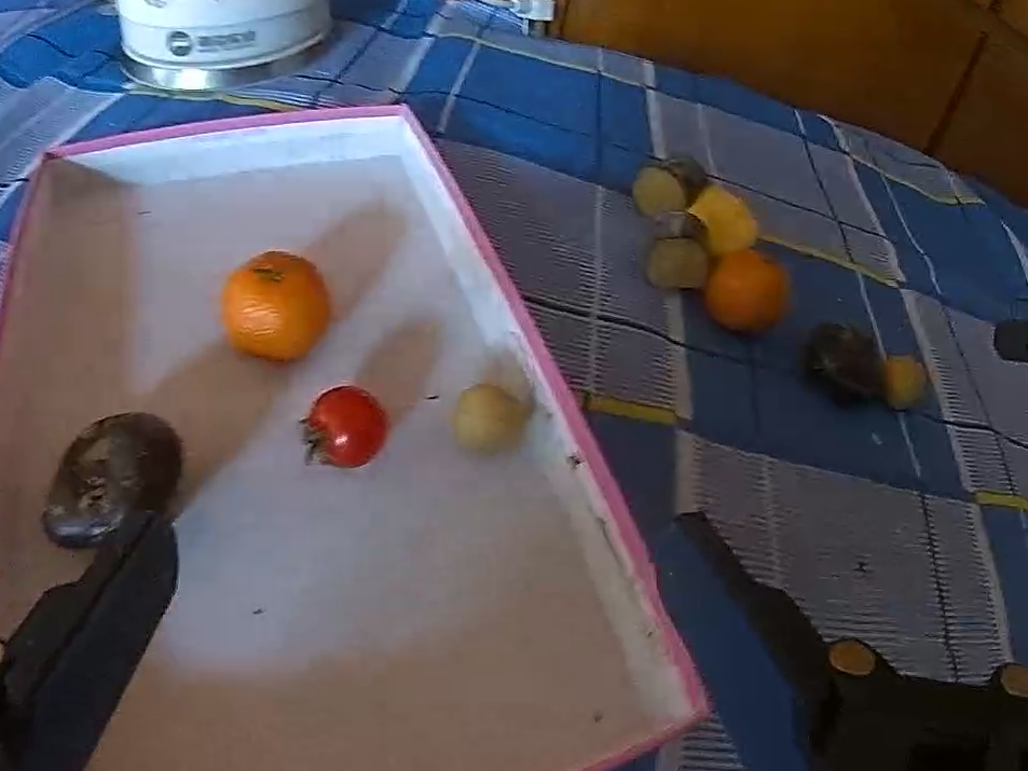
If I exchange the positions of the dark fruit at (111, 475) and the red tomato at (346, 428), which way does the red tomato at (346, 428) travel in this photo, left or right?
left
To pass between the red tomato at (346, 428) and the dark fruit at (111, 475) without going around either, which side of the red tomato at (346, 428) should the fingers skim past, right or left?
left
